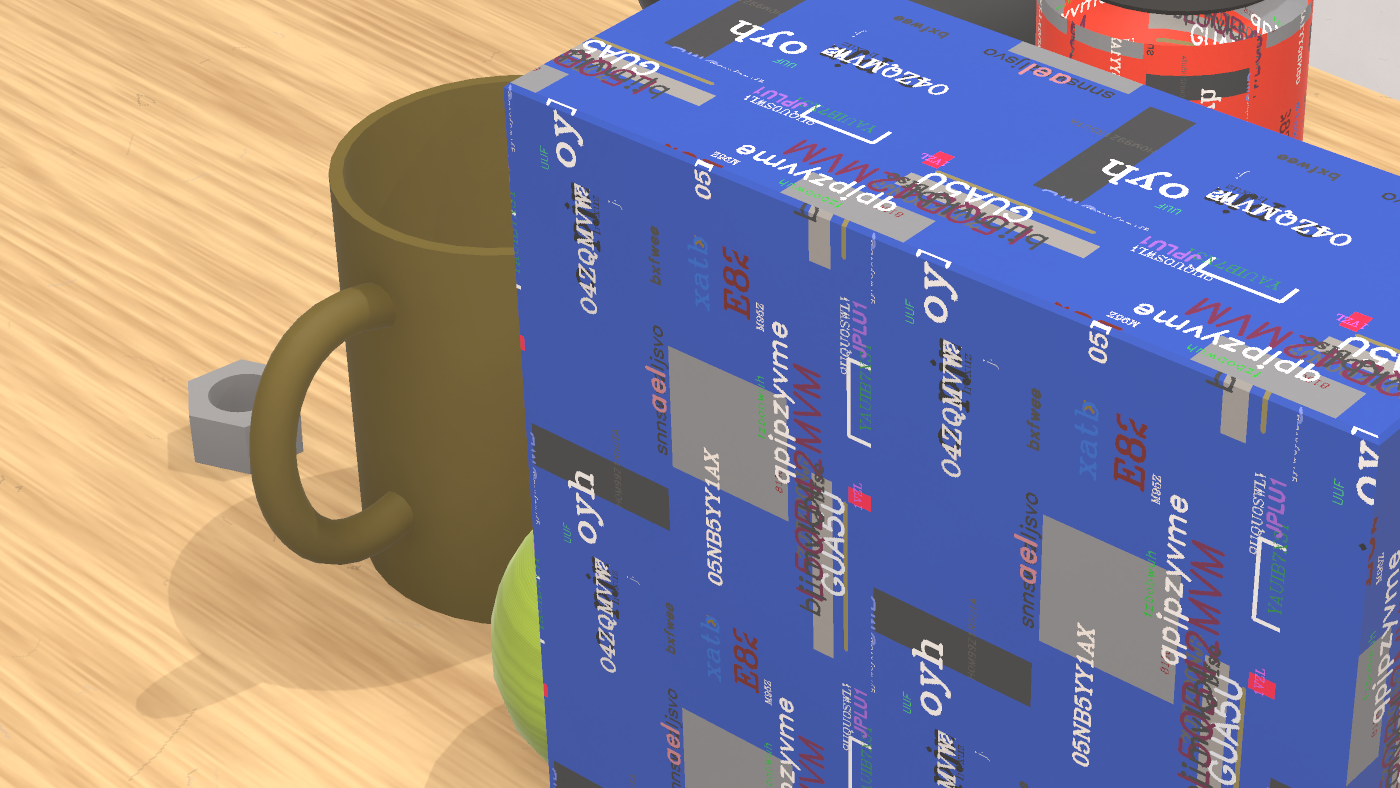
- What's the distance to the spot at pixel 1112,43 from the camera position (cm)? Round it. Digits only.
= 74
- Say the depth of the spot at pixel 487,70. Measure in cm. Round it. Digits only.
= 98
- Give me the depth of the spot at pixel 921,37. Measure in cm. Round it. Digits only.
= 55
